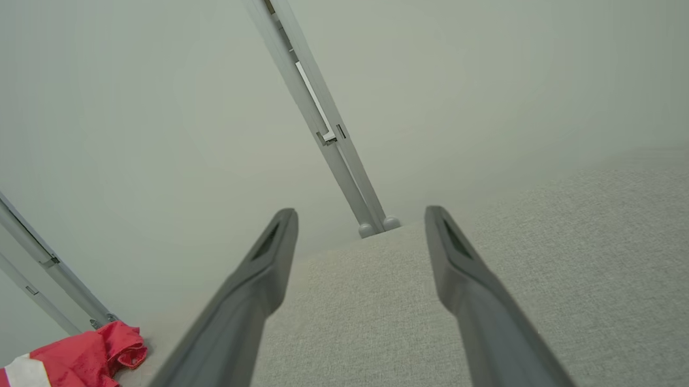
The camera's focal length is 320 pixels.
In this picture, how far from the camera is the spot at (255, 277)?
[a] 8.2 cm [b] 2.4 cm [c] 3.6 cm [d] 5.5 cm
a

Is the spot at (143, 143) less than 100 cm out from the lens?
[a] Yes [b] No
a

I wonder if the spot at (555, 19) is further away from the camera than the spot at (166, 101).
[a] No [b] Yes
a

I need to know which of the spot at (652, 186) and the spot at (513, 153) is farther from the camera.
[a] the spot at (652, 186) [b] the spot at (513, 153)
b

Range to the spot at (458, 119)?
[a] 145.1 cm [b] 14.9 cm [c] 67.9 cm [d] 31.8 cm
c

